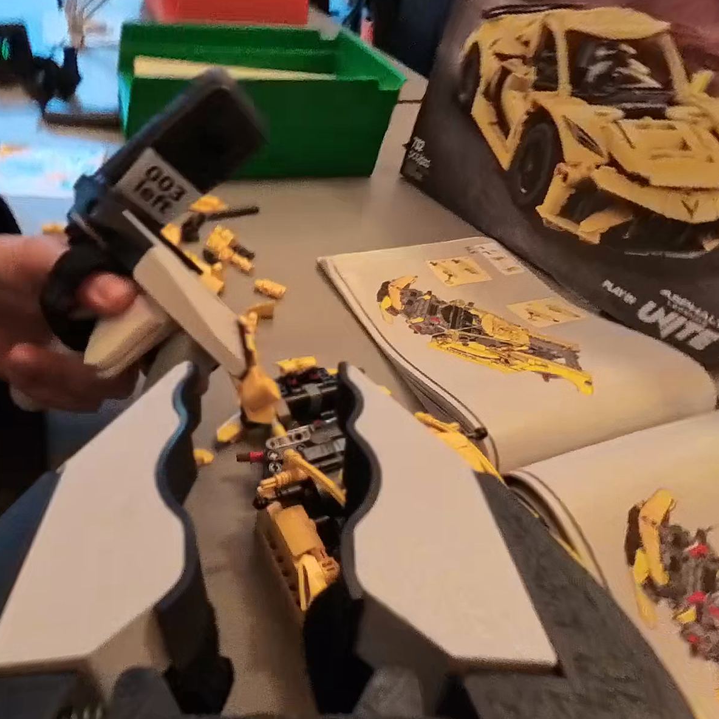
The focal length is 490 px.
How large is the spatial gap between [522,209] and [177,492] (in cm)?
49.5

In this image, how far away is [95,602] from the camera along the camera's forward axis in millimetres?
60

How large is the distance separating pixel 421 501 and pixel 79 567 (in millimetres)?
57

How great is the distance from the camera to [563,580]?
75 mm

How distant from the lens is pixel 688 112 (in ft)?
1.351

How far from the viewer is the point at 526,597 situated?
7.1 centimetres

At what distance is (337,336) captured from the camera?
0.393 meters

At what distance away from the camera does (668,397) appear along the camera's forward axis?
0.367m

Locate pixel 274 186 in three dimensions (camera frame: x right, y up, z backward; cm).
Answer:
(-10.2, 19.0, -57.3)

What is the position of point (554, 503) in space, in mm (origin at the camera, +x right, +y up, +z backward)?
(97, -76, -266)

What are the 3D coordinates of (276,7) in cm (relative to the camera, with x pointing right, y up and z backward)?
(-16.8, 64.2, -98.3)

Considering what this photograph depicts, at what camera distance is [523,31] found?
0.493 metres

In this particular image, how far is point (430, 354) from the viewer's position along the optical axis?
1.255 feet

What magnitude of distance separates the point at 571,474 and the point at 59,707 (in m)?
0.281

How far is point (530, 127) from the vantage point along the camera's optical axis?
19.79 inches
